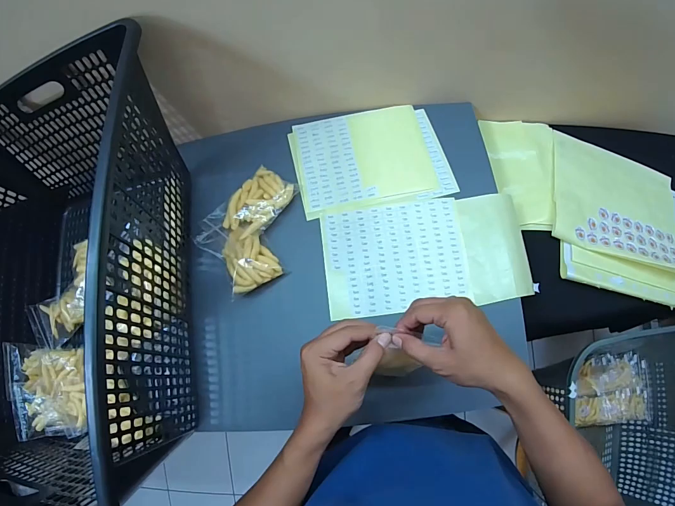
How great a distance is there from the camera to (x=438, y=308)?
0.366 m

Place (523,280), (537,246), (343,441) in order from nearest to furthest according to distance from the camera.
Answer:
1. (343,441)
2. (523,280)
3. (537,246)

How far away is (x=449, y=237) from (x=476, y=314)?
0.221 m

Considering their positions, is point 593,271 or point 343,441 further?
point 593,271

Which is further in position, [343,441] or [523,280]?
[523,280]

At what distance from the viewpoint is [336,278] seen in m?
0.562

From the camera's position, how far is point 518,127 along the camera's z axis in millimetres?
662

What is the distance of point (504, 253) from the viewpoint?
21.49 inches

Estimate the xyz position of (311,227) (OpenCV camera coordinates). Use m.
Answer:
(-0.039, -0.038, 0.584)

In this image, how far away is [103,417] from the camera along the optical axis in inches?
9.19

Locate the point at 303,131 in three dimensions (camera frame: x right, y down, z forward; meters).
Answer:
(-0.055, -0.203, 0.627)

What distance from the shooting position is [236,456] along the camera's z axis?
1.292m

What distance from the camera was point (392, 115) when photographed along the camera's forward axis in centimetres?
62.0

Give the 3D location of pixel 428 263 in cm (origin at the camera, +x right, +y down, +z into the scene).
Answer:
(13.1, 1.4, 55.3)

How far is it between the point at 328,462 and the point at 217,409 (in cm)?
20.0

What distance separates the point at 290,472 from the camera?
0.355 m

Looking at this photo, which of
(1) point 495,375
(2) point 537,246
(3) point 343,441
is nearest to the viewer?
(1) point 495,375

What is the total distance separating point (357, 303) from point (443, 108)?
36.1 cm

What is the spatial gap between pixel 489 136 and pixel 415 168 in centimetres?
19.5

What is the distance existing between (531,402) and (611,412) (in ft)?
2.458

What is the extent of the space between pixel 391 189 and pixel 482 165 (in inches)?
6.11

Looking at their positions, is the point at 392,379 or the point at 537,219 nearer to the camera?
the point at 392,379

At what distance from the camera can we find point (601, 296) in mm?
582
